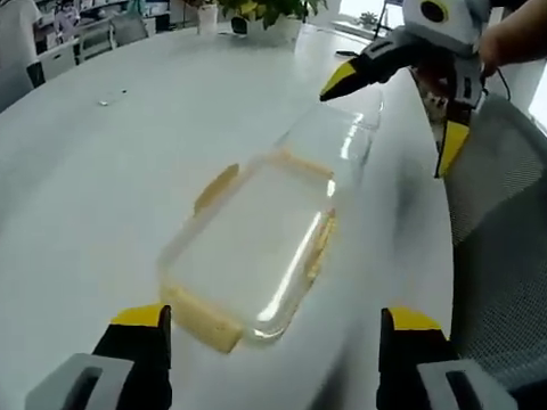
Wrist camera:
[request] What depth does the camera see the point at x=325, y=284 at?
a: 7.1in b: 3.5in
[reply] a
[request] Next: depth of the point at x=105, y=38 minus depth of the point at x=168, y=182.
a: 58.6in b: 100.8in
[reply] a
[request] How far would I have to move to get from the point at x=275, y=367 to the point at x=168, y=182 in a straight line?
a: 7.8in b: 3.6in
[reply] a
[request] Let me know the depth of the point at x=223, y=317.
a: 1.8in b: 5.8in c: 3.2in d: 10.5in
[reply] b
